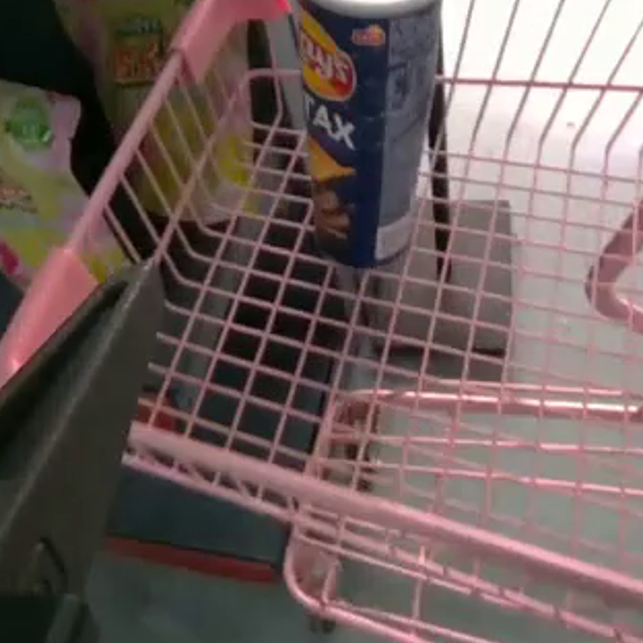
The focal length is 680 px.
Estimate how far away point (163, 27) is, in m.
0.492
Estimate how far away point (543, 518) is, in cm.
92.4
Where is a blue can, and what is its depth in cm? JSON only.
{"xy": [371, 40], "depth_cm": 28.5}
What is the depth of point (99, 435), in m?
0.092
